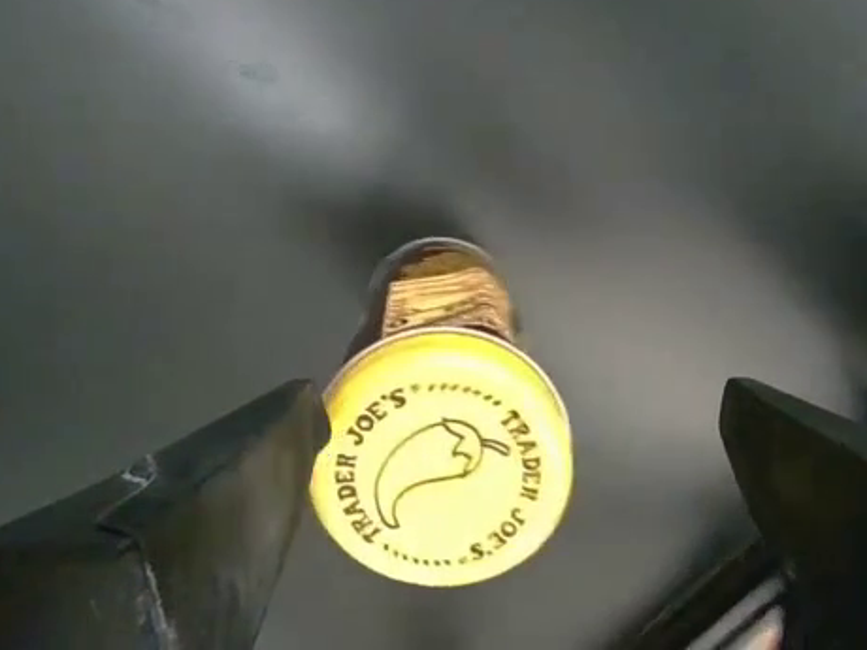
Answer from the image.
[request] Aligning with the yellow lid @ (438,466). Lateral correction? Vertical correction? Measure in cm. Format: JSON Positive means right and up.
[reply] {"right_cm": -1.7, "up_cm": -0.6}
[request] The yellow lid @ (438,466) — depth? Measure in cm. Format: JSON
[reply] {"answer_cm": 10.4}
